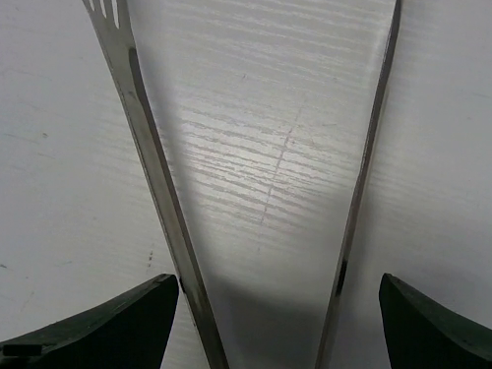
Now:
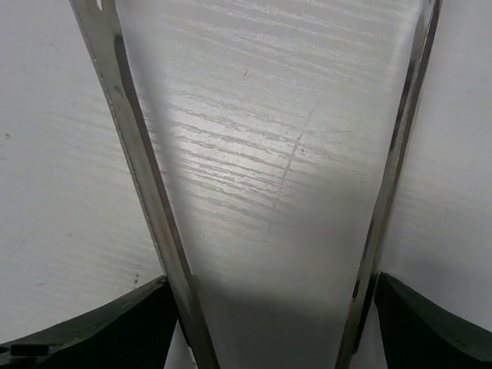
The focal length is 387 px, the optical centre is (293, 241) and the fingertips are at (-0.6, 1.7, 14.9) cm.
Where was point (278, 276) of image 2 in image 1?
[273, 253]
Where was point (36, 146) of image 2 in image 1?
[68, 143]
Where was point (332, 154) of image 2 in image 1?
[319, 145]
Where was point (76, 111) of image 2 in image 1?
[100, 113]
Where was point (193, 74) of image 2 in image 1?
[198, 79]
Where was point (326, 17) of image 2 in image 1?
[312, 26]
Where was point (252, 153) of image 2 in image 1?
[250, 145]
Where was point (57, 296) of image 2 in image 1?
[84, 272]
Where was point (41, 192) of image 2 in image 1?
[72, 182]
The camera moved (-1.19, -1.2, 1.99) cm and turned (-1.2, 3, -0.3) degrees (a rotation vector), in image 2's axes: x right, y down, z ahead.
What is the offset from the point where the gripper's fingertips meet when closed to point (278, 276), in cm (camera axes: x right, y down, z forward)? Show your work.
Match in image 1: (273, 253)
Lens distortion: small
Corrected for the turn = (273, 253) rotated by (1.2, -3, 0.3) degrees = (253, 245)
Disparity in y = 245 - 276 = -31 px
Pixels from centre = 245 - 241 = 4 px
Depth = (focal length · move down - pixels from centre · move ahead) / disparity = (387 · (-1.2) - 4 · 1.99) / (-31) = (-464.4 - 7.96) / (-31) = -472.36 / (-31) = 15.2 cm
Right of the camera = (x - centre x) · depth / focal length = (278 - 293) · 15.2 / 387 = -0.6 cm
Down from the camera = (y - centre y) · depth / focal length = (276 - 241) · 15.2 / 387 = 1.4 cm
Offset = (right, down, depth) - fingertips = (-0.6, 1.4, 15.2) - (-0.6, 1.7, 14.9) = (0.0, -0.3, 0.3) cm
Between the fingers? yes
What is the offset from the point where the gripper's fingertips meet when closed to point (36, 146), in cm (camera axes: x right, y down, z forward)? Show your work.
Match in image 1: (68, 143)
Lens distortion: small
Corrected for the turn = (68, 143) rotated by (1.2, -3, 0.3) degrees = (39, 130)
Disparity in y = 130 - 146 = -16 px
Pixels from centre = 130 - 241 = -111 px
Depth = (focal length · move down - pixels from centre · move ahead) / disparity = (387 · (-1.2) - (-111) · 1.99) / (-16) = (-464.4 - (-220.89)) / (-16) = -243.51 / (-16) = 15.2 cm
Right of the camera = (x - centre x) · depth / focal length = (36 - 293) · 15.2 / 387 = -10.1 cm
Down from the camera = (y - centre y) · depth / focal length = (146 - 241) · 15.2 / 387 = -3.7 cm
Offset = (right, down, depth) - fingertips = (-10.1, -3.7, 15.2) - (-0.6, 1.7, 14.9) = (-9.5, -5.4, 0.3) cm
Between the fingers? no
